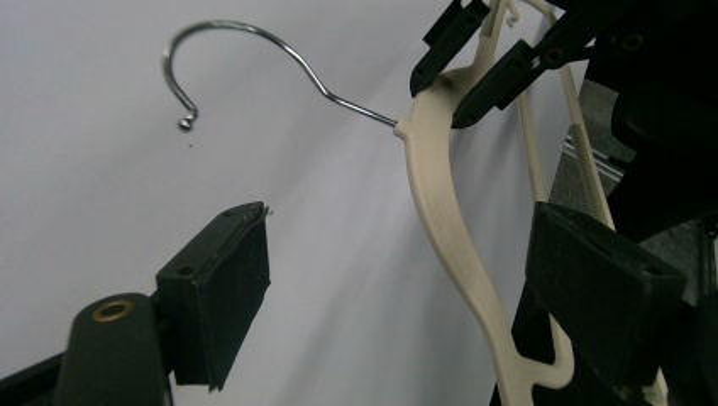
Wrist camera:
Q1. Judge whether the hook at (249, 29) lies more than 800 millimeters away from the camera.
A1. nope

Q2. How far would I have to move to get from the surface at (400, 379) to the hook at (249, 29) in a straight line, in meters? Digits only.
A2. 0.291

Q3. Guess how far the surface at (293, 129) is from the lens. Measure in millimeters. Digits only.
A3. 272

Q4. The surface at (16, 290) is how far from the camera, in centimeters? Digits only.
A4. 19.0

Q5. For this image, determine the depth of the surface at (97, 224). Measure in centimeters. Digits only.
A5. 21.3

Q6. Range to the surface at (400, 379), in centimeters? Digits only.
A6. 20.5

